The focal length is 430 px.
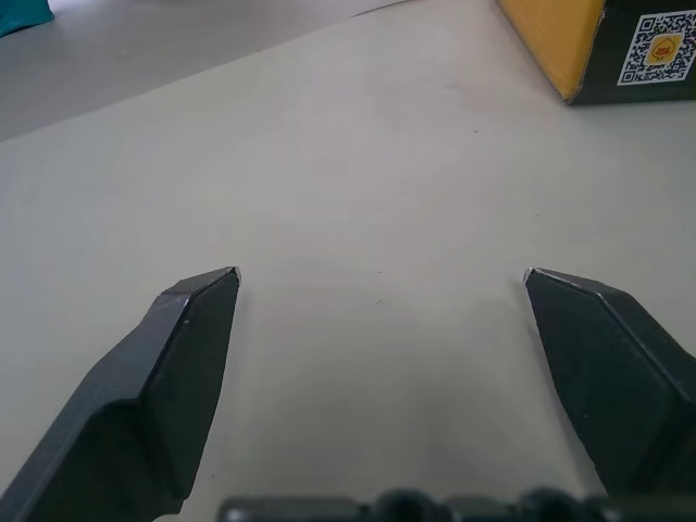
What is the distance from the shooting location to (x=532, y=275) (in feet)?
0.33

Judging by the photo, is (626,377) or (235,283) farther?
(235,283)

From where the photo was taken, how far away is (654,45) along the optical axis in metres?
0.14

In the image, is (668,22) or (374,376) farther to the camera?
(668,22)

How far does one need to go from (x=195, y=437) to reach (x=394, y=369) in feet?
0.15

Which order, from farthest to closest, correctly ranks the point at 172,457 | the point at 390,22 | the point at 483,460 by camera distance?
1. the point at 390,22
2. the point at 483,460
3. the point at 172,457

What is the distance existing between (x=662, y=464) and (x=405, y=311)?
2.33 inches

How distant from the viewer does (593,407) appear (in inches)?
2.91

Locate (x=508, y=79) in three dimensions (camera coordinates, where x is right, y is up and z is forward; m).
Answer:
(0.068, 0.078, 0.180)

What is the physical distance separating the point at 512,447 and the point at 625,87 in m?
0.14

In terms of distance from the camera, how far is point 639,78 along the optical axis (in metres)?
0.15

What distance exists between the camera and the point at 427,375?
0.319ft

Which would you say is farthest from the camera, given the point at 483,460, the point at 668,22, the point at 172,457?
the point at 668,22

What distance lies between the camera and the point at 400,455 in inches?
3.40

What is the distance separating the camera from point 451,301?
0.11 metres

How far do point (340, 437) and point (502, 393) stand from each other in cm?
3.7

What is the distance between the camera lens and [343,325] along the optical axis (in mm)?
107

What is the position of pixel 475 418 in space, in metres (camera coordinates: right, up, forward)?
(0.027, -0.033, 0.090)

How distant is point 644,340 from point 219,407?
3.13 inches

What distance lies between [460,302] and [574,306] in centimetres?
3.1

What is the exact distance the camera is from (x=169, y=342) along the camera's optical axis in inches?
2.57

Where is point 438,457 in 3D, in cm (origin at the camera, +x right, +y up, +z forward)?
(1.8, -3.9, 8.6)

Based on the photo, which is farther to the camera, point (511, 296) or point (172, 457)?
point (511, 296)
